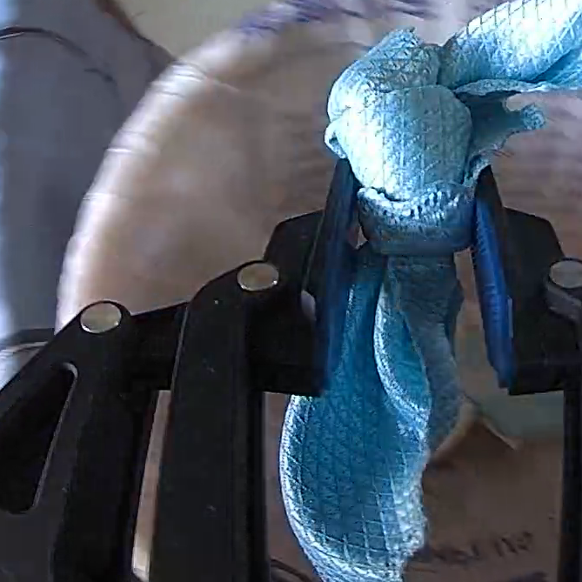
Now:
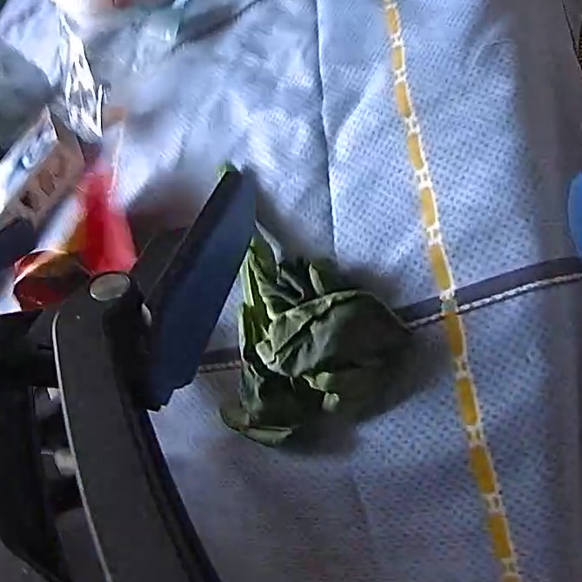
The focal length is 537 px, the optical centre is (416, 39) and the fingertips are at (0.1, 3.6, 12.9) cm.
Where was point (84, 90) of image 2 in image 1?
out of view
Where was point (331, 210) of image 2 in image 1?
out of view
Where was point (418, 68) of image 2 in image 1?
out of view
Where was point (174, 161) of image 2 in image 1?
out of view
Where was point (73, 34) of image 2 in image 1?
out of view
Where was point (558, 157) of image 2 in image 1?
[28, 251]
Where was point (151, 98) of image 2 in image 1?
out of view
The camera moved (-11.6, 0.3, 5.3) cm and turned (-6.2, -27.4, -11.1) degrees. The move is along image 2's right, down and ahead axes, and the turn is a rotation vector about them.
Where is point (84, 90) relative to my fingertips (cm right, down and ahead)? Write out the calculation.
Match in image 1: out of view, so can't triangulate
Depth ≈ 23.4 cm
Right of the camera ≈ -16.8 cm
Down from the camera ≈ 2.6 cm
Offset = (right, down, depth) - fingertips = (-16.8, 2.6, 23.4) - (0.1, 3.6, 12.9) = (-16.9, -1.0, 10.5) cm
Between the fingers? no
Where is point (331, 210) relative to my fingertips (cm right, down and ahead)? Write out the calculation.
Match in image 1: out of view, so can't triangulate
Depth ≈ 17.3 cm
Right of the camera ≈ -2.9 cm
Down from the camera ≈ 5.8 cm
Offset = (right, down, depth) - fingertips = (-2.9, 5.8, 17.3) - (0.1, 3.6, 12.9) = (-3.0, 2.2, 4.4) cm
Between the fingers? no
